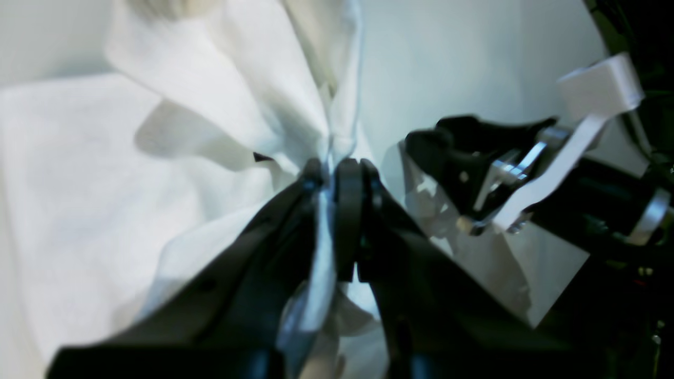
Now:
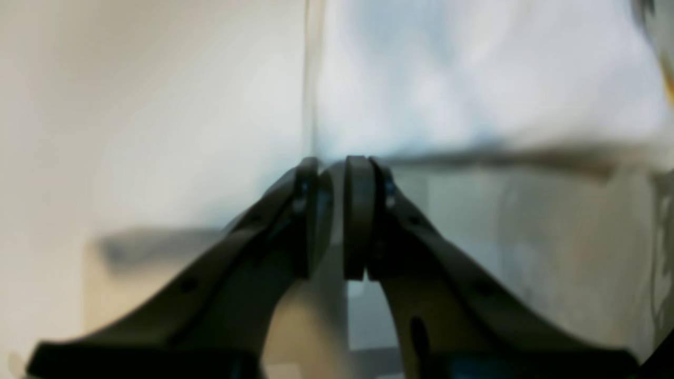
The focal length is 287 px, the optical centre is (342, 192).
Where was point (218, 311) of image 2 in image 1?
on the gripper
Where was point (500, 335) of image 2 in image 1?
on the gripper
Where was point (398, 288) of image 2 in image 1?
on the gripper
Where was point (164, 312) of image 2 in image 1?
on the gripper
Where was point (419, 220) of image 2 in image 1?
on the gripper
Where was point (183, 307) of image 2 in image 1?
on the gripper
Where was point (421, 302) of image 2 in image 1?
on the gripper
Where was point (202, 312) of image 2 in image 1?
on the gripper
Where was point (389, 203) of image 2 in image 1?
on the gripper
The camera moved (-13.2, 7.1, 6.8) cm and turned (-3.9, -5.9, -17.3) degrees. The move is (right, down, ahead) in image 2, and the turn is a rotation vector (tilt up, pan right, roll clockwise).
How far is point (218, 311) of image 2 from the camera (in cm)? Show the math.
Same point in image 1: it moves with the camera, so can't triangulate
Estimated depth ≈ 5.7 cm
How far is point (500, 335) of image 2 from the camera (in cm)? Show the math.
Same point in image 1: it moves with the camera, so can't triangulate
Estimated depth ≈ 4.9 cm
